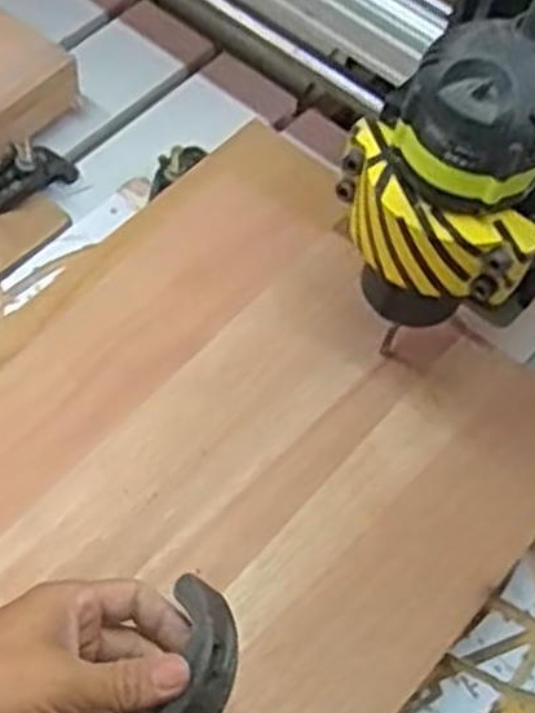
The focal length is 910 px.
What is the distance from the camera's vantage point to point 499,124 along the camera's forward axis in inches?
17.15

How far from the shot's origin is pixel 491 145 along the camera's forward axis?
1.451ft

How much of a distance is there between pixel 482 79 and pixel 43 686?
333mm

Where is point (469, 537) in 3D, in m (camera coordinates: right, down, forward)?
(0.129, 0.117, 0.584)

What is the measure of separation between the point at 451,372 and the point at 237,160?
23.6 cm

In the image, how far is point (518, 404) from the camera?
2.116ft

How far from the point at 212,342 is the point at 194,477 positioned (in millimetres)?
105

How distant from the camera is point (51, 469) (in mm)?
581

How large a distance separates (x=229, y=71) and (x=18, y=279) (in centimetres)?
31.2

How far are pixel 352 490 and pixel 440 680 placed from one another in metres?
0.14

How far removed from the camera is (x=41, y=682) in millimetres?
374

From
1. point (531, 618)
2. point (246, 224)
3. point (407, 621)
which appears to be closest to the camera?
point (407, 621)

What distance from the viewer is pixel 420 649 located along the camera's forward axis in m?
0.54

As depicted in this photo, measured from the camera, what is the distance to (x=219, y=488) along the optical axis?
58.7 centimetres

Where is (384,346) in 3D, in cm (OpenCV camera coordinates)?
(8.1, -0.4, 65.4)

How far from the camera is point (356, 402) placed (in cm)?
63.2

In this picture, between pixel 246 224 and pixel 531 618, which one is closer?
pixel 531 618

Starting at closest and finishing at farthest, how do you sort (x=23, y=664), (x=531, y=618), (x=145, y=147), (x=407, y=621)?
1. (x=23, y=664)
2. (x=407, y=621)
3. (x=531, y=618)
4. (x=145, y=147)

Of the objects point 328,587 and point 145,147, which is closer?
point 328,587

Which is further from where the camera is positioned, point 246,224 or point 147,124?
point 147,124

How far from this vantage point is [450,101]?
1.452 feet

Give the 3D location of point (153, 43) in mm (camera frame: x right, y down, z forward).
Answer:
(-109, -286, 891)

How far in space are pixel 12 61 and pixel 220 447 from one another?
38.9 cm
